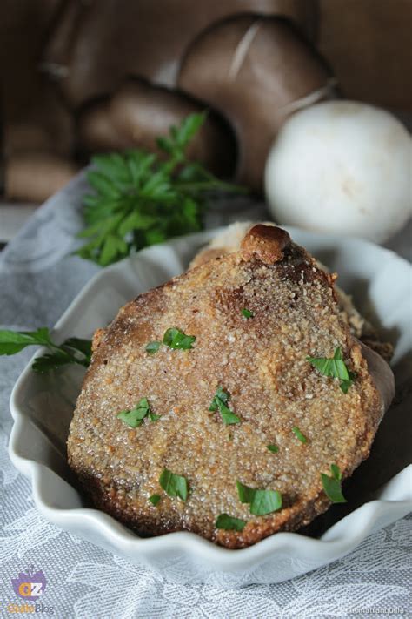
Of the two, the fresh parsley sprig @ (147,197) and the breaded mushroom cutlet @ (227,400), the one nearest the camera is the breaded mushroom cutlet.
The estimated depth of the surface at (128,185) from the camera is forty centimetres.
In camera coordinates, the surface at (96,124) has a depth of fifty centimetres.
The image puts the surface at (61,124) at a depth of fifty-three centimetres.
In camera coordinates, the surface at (196,311) has a depth of twenty-eight centimetres.
